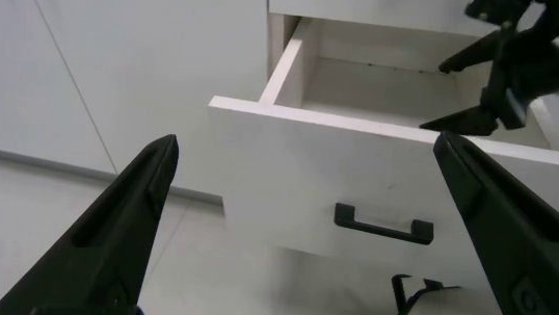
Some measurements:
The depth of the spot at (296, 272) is 72.7 centimetres.
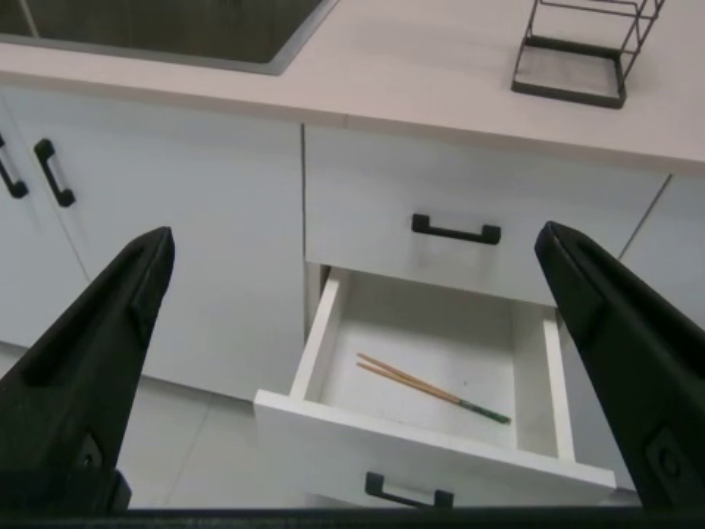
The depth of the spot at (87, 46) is 60.0 centimetres.
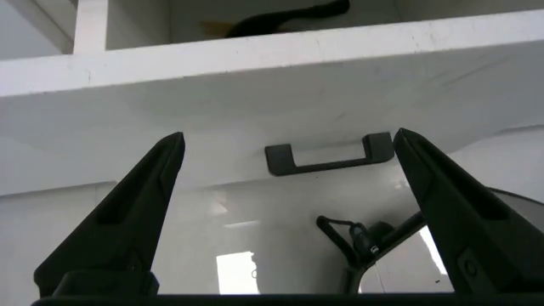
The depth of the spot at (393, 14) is 34.7 centimetres.
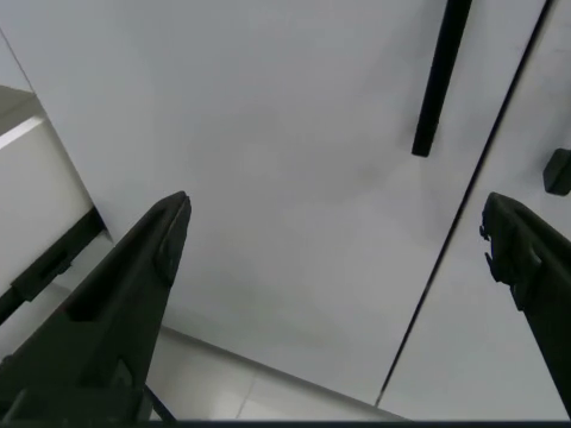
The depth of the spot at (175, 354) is 73.9 centimetres.
